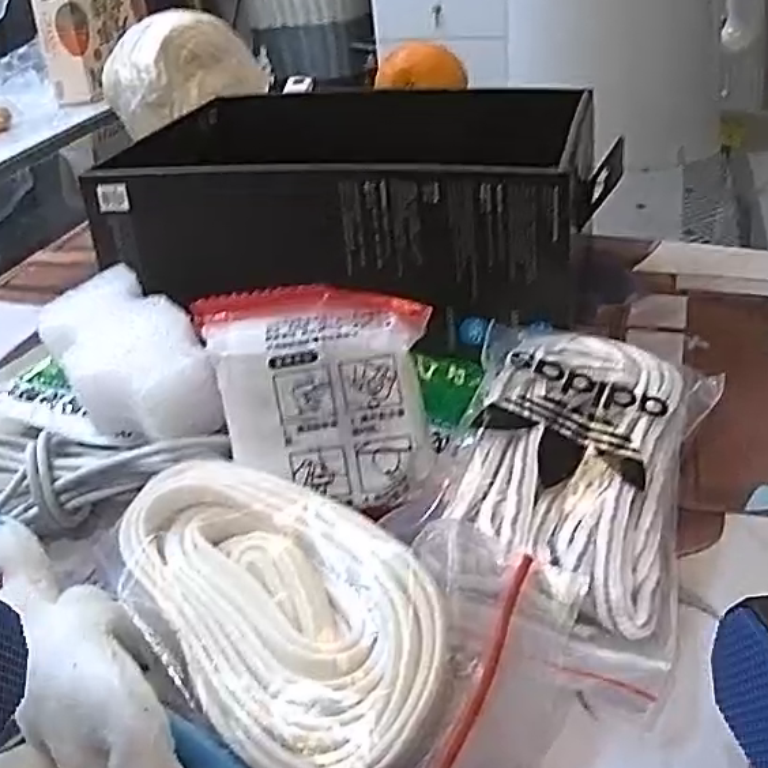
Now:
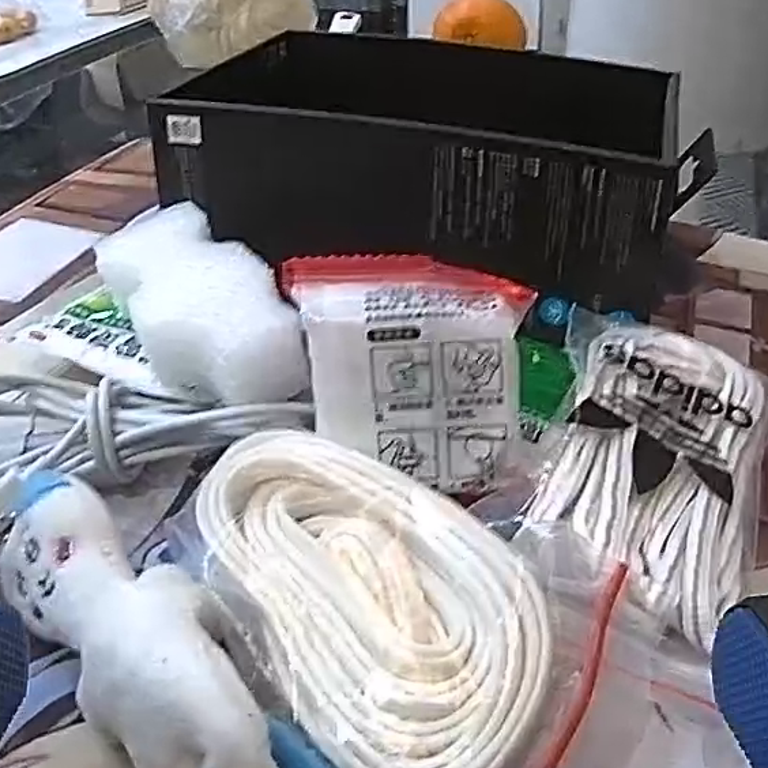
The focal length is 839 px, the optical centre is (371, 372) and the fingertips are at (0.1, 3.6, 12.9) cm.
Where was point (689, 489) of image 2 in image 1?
[601, 480]
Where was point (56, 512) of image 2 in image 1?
out of view
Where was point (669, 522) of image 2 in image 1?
[579, 513]
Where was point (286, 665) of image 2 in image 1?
[199, 671]
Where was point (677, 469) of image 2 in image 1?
[587, 462]
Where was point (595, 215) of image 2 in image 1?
[499, 231]
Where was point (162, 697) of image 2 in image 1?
[73, 699]
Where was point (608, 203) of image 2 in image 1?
[508, 218]
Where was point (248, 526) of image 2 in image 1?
[167, 549]
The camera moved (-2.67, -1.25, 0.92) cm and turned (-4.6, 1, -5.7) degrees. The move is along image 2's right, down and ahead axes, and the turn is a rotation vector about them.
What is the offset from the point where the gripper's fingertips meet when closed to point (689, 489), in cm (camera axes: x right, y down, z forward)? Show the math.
Match in image 1: (601, 480)
Lens distortion: too large to triangulate
Depth: about 19.2 cm
Right of the camera: about 7.7 cm
Down from the camera: about 2.8 cm
From the fingertips = (right, down, depth) - fingertips = (7.7, 2.8, 19.2) - (0.1, 3.6, 12.9) = (7.6, -0.8, 6.3) cm
If I closed now, would that point be between the fingertips? no
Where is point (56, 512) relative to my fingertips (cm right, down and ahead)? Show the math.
Match in image 1: out of view, so can't triangulate
Depth: about 16.8 cm
Right of the camera: about -6.7 cm
Down from the camera: about 3.0 cm
From the fingertips = (right, down, depth) - fingertips = (-6.7, 3.0, 16.8) - (0.1, 3.6, 12.9) = (-6.8, -0.6, 3.9) cm
If I closed now, would that point be between the fingertips? no
